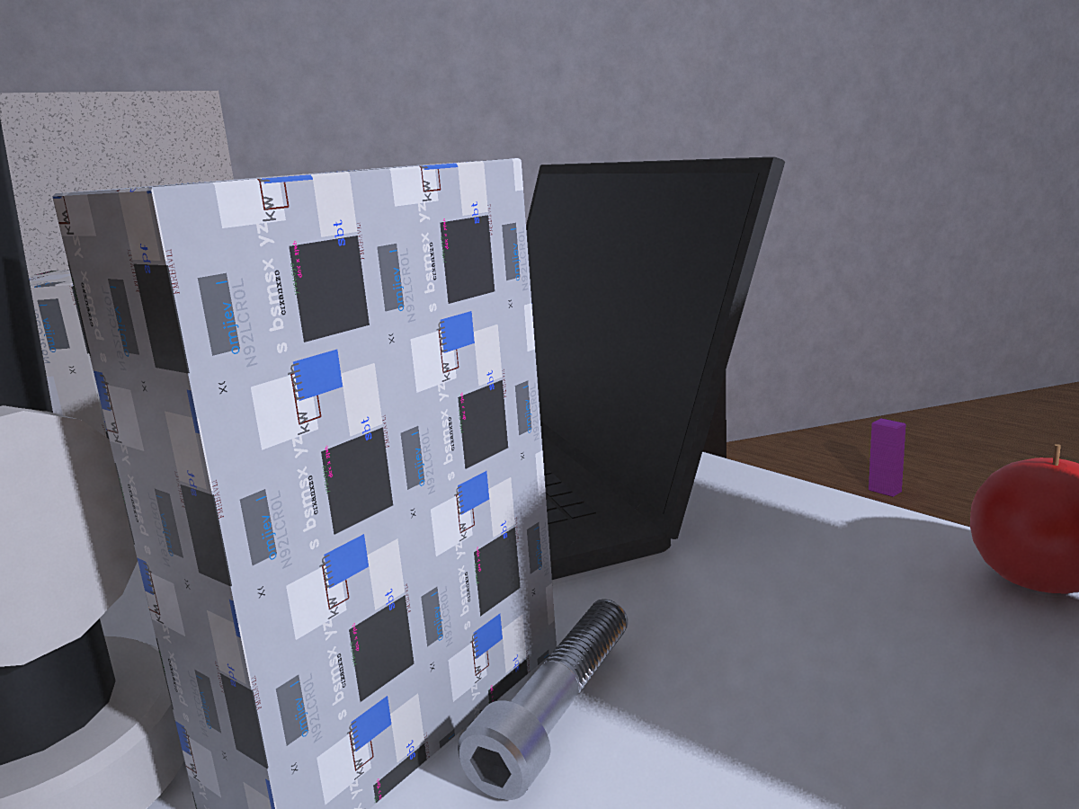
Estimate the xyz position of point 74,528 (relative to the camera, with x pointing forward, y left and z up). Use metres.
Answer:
(0.285, 0.160, -0.043)

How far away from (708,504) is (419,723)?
0.911 feet

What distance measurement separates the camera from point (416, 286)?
0.294 metres

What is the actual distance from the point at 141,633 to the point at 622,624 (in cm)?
25.7

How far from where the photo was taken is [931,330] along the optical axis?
3.258 meters

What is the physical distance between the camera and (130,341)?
9.57 inches

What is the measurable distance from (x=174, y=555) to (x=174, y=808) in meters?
0.119

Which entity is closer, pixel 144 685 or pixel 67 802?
pixel 67 802

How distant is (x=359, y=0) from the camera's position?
2.397 m

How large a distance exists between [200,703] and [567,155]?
2573mm

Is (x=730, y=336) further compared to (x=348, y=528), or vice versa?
(x=730, y=336)

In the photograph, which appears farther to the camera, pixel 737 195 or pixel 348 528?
pixel 737 195

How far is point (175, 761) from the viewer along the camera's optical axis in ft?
1.075

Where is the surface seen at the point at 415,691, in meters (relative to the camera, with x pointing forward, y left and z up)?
(0.320, 0.048, -0.111)

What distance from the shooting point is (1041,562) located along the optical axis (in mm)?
390

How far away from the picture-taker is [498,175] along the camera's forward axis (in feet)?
1.055

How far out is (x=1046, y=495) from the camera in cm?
39.2
